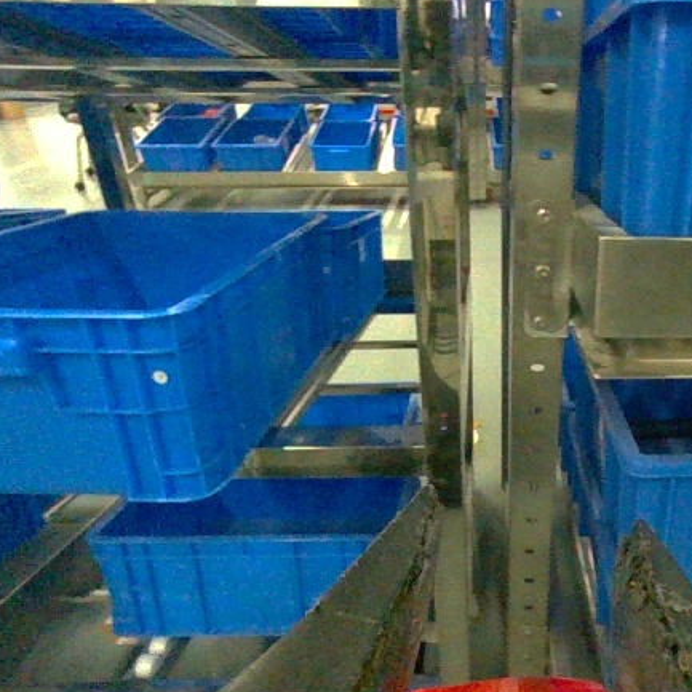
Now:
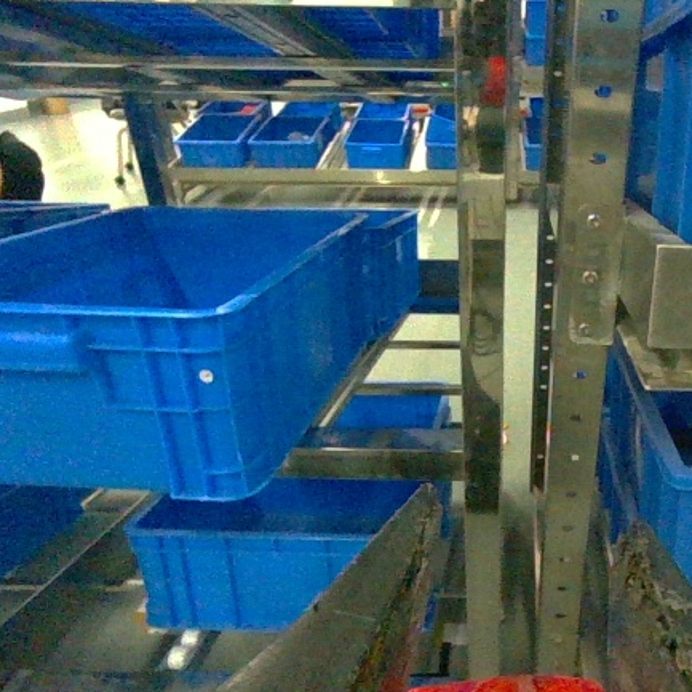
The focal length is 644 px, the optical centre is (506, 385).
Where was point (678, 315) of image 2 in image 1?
[624, 305]
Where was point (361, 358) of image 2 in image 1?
[325, 358]
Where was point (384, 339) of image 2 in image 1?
[349, 340]
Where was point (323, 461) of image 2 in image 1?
[288, 461]
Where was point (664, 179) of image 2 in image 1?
[608, 174]
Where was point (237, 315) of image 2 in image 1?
[190, 315]
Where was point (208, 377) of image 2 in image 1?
[162, 378]
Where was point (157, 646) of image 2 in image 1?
[124, 655]
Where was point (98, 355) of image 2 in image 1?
[47, 358]
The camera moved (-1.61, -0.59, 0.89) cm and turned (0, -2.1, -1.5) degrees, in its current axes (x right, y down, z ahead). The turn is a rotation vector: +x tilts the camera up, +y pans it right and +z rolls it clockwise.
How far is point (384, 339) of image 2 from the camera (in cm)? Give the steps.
Match in image 1: (349, 340)
Lens distortion: small
Corrected for the turn = (349, 340) rotated by (0, 2.1, 1.5) degrees = (375, 337)
Shift in x = 375 - 384 = -9 px, too small to triangulate
Depth by eye ≈ 96.9 cm
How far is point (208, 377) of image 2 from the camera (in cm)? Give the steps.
Match in image 1: (162, 378)
Lens distortion: small
Corrected for the turn = (162, 378) rotated by (0, 2.1, 1.5) degrees = (192, 370)
Shift in x = 192 - 208 = -16 px
Pixels from centre = 192 - 506 = -314 px
Depth = (focal length × move right - pixels from centre × move ahead) / shift = (644 × (-1.61) - (-314) × 0.89) / (-16) = (-1036.84 - (-279.46)) / (-16) = -757.38 / (-16) = 47.3 cm
